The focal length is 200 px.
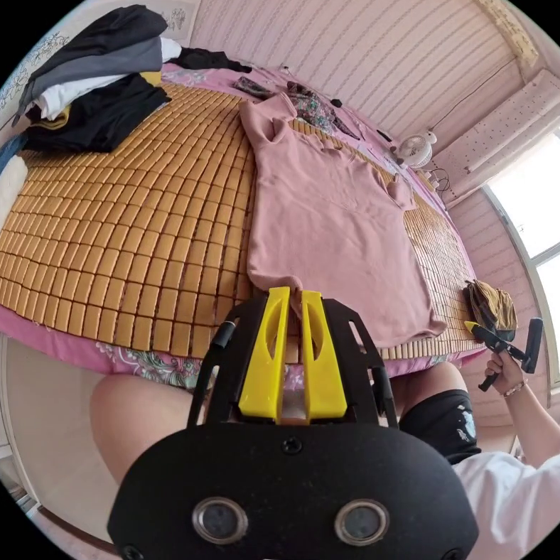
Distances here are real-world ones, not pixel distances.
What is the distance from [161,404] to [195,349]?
96mm

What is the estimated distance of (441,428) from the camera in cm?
25.6

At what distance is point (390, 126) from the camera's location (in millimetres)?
1478

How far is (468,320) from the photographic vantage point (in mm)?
606

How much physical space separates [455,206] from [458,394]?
6.897ft

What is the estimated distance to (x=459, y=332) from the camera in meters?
0.54

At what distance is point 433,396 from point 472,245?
1.89 metres

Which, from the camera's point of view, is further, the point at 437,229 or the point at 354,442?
the point at 437,229

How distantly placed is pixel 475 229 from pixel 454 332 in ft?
5.38

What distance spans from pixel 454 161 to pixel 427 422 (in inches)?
90.69

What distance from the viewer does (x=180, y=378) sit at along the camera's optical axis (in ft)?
0.81

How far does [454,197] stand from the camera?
135.9 cm

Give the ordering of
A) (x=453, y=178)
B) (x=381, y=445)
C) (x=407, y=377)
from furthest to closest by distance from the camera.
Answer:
(x=453, y=178) > (x=407, y=377) > (x=381, y=445)

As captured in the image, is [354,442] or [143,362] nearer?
[354,442]

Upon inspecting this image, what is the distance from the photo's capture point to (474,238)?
4.316 feet

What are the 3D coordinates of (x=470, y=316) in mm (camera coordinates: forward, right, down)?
(629, 854, 160)

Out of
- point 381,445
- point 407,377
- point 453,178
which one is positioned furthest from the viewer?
point 453,178

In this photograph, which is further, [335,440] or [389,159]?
[389,159]

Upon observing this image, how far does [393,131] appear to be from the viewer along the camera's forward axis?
4.962 ft

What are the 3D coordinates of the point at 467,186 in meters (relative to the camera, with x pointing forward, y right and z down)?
(1.212, 1.730, -0.914)

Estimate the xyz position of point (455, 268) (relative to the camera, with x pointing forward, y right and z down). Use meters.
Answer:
(0.743, 0.866, -0.064)

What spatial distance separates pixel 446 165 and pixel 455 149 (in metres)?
0.23

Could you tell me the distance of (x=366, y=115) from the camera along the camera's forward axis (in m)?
1.44
